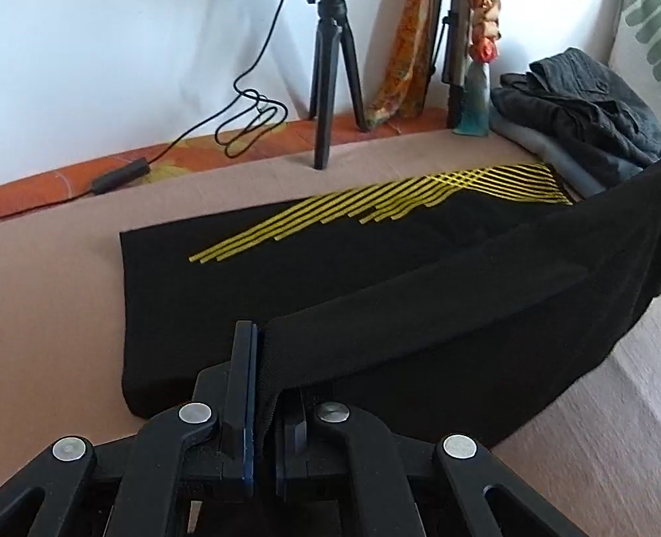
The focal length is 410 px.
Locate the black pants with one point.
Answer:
(436, 290)

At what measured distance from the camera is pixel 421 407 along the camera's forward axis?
0.592 feet

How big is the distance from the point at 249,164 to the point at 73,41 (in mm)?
247

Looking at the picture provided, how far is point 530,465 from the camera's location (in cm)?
20.8

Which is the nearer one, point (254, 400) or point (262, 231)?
point (254, 400)

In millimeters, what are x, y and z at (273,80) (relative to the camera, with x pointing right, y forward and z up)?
(-66, 465, 235)

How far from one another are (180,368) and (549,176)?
1.438 ft

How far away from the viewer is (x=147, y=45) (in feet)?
1.19

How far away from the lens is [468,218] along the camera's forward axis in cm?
37.7

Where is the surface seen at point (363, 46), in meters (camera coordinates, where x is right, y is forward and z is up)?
(0.052, 0.479, 0.290)

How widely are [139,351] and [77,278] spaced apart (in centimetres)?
11.1

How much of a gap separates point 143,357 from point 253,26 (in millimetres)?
379

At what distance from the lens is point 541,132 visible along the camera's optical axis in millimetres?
476

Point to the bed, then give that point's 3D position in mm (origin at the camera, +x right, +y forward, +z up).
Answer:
(5, 317), at (-267, 258, -48)

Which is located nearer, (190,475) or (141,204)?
(190,475)

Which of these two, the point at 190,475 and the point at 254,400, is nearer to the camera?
the point at 190,475

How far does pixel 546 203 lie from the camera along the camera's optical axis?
0.40 metres

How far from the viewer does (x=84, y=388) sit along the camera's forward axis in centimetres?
23.1

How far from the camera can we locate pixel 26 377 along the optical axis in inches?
8.90
